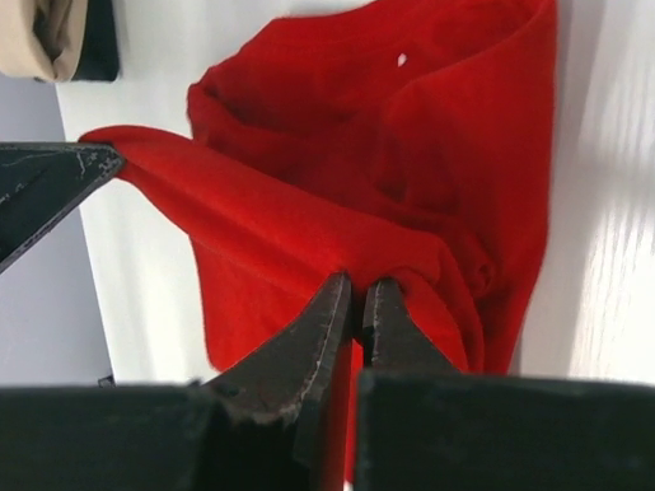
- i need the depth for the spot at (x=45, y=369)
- 80.7 cm.
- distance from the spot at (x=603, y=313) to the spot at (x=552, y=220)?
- Roughly 3.6 cm in a straight line.
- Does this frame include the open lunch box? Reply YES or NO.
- NO
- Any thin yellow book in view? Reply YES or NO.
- NO
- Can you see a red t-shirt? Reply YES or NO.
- YES
